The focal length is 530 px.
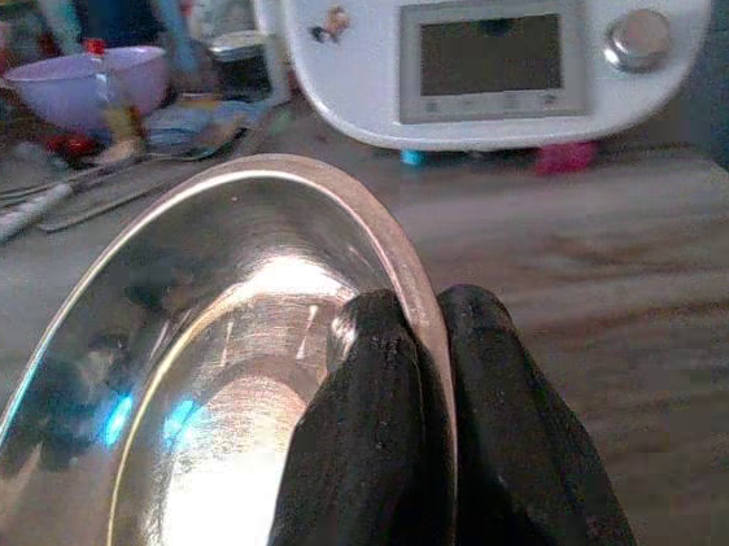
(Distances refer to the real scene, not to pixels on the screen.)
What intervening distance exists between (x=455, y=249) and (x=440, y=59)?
0.451 feet

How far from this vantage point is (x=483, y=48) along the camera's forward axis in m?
0.315

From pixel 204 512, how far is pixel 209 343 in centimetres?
4.9

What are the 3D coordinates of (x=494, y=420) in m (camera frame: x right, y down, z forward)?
(0.016, 0.018, 0.063)

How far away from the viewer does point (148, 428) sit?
16.6 centimetres

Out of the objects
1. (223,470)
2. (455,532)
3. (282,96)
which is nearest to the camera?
(455,532)

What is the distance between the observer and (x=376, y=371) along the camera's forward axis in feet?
0.226

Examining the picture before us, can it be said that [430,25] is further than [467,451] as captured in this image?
Yes

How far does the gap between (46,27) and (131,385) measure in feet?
1.727

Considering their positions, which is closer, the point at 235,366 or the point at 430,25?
the point at 235,366

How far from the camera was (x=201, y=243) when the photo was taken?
0.158 meters

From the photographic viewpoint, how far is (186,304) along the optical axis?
0.168m

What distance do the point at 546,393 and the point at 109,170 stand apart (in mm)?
391

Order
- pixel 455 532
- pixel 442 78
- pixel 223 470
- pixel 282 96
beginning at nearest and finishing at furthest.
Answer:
pixel 455 532 → pixel 223 470 → pixel 442 78 → pixel 282 96

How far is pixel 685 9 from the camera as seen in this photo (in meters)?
0.293

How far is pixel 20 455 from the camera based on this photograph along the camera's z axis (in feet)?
0.523

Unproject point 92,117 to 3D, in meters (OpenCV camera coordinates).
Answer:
(-0.220, -0.126, 0.433)

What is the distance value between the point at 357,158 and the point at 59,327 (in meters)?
0.232

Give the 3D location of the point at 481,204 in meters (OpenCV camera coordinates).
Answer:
(0.064, -0.038, 0.286)

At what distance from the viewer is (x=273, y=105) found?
18.72 inches

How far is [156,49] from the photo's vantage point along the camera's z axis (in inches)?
18.35

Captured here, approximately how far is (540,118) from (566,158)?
2.8cm

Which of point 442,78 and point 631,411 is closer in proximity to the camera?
point 631,411
